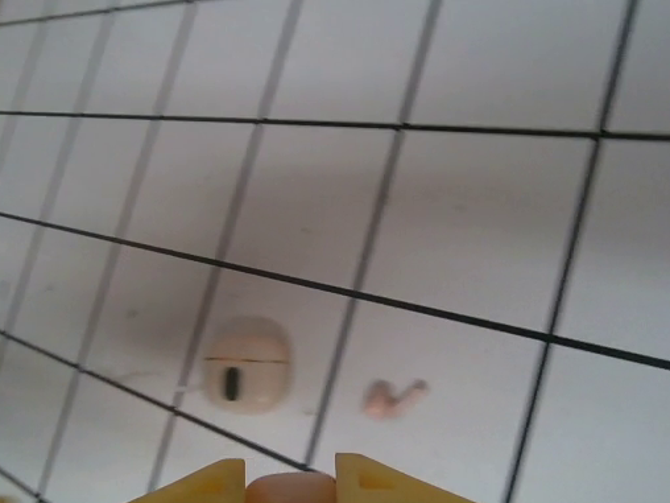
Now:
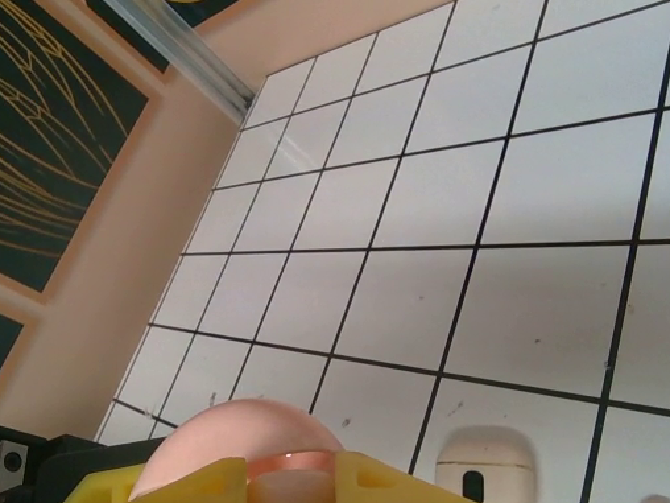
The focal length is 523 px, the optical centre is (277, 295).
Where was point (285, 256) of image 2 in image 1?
[70, 120]
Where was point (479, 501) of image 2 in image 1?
[237, 394]
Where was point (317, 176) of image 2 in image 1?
[103, 19]
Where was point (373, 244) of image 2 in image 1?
[163, 113]
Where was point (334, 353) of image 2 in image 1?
[121, 238]
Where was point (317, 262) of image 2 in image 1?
[104, 130]
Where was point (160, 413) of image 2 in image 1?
out of view
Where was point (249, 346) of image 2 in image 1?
[38, 228]
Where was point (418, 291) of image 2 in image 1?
[202, 171]
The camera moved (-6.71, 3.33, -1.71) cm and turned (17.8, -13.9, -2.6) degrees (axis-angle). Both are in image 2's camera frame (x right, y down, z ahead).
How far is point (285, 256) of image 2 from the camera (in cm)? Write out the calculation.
Same point in image 1: (70, 120)
Lens distortion: small
With the camera's turn undone = (70, 120) rotated by (-17.8, 13.9, 2.6) degrees = (217, 289)
Parallax in x = 217 - 285 = -68 px
Pixels from centre = 217 - 277 = -60 px
Depth = (focal length · move right - pixels from centre · move ahead) / parallax = (523 · (-6.71) - (-60) · (-1.71)) / (-68) = (-3509.33 - 102.6) / (-68) = -3611.93 / (-68) = 53.1 cm
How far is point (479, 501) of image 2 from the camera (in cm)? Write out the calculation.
Same point in image 1: (237, 394)
Lens distortion: small
With the camera's turn undone = (237, 394) rotated by (-17.8, 13.9, 2.6) degrees = (360, 583)
Parallax in x = 360 - 479 = -119 px
Pixels from centre = 360 - 277 = 83 px
Depth = (focal length · move right - pixels from centre · move ahead) / parallax = (523 · (-6.71) - 83 · (-1.71)) / (-119) = (-3509.33 - (-141.93)) / (-119) = -3367.4 / (-119) = 28.3 cm
